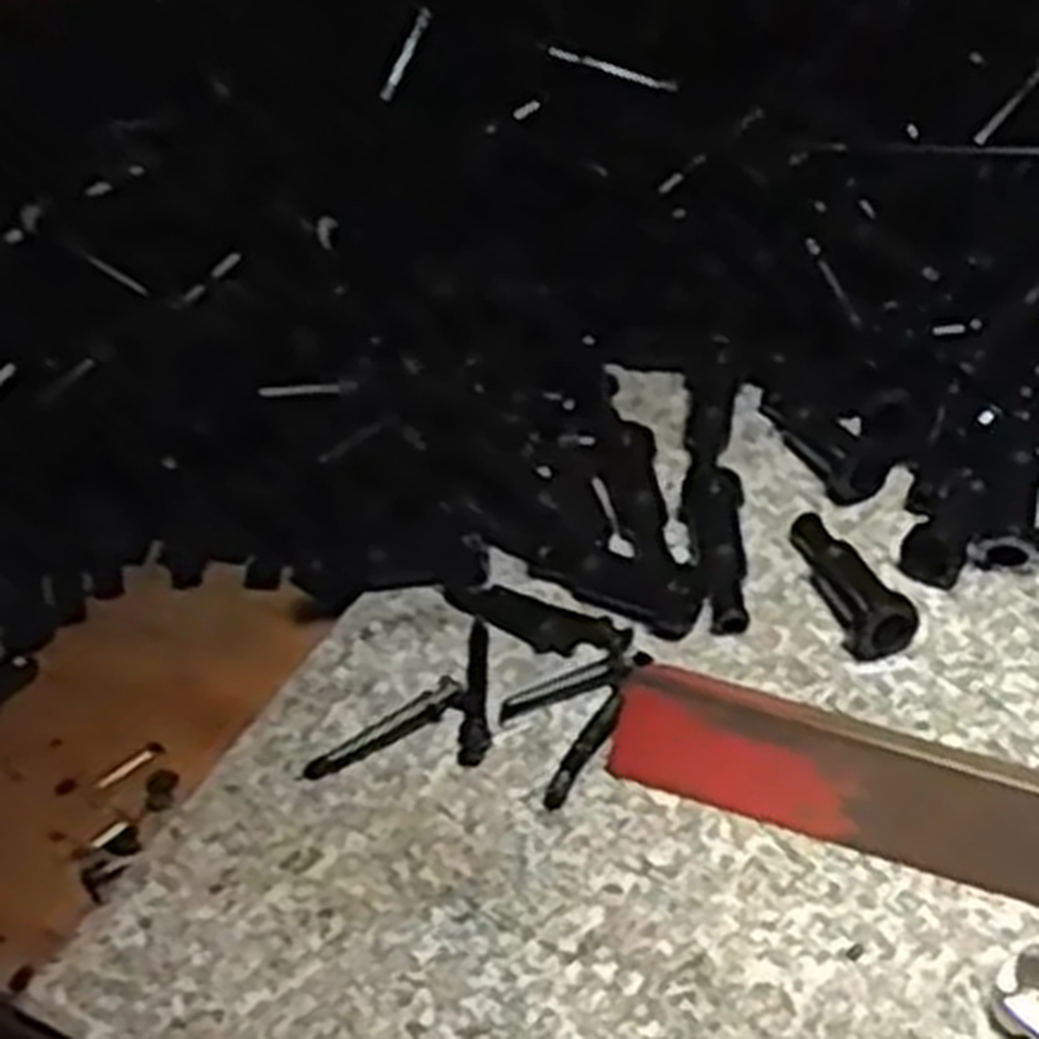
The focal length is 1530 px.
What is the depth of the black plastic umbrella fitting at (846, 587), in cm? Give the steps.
Endpoints: (813, 512), (890, 658)
Actual span ≈ 6.0 cm
Span in pixels = √((890 − 813)² + (658 − 512)²) = 165 px
Distance = focal length × actual span ÷ span in pixels = 1530 × 6.0 ÷ 165 = 55.6 cm
